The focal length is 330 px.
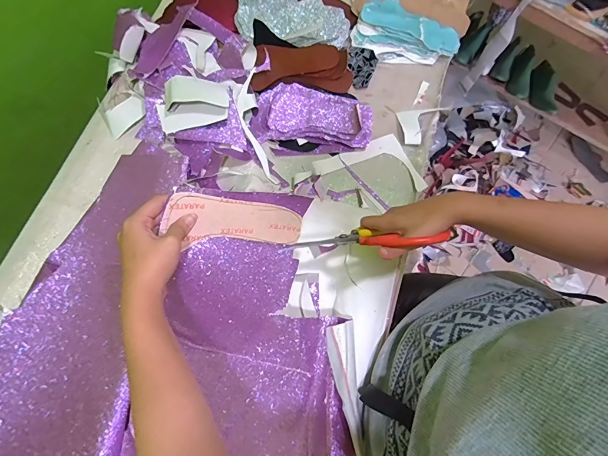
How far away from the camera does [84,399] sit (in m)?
0.418

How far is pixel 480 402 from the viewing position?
248 mm

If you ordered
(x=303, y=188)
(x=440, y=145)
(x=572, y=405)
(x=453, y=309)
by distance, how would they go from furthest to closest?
(x=440, y=145) > (x=303, y=188) > (x=453, y=309) > (x=572, y=405)

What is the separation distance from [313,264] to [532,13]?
0.966 m

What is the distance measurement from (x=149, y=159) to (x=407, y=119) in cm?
46.5

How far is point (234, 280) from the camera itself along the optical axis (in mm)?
415

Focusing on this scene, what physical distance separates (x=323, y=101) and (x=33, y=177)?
3.249ft

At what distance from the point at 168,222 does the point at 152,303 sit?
10.0 centimetres

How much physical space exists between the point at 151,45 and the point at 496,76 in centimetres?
125.0

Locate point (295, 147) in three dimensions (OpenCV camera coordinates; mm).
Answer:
(-15, -145, 605)

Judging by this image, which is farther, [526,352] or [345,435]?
[345,435]

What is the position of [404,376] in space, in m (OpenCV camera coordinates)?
(0.119, 0.176, 0.396)

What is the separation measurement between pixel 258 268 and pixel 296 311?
0.430 feet

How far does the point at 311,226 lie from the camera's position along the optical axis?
22.13 inches

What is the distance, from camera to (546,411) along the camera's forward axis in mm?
212

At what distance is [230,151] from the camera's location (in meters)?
0.593

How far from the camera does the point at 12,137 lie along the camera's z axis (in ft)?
3.031

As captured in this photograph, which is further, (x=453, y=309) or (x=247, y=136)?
(x=247, y=136)

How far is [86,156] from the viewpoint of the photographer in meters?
0.583

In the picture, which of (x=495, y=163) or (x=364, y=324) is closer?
(x=364, y=324)

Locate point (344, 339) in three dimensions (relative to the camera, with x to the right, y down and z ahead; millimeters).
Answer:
(54, 148, 445)

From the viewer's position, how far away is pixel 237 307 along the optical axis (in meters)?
0.425

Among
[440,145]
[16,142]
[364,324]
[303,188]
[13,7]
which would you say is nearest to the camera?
[364,324]
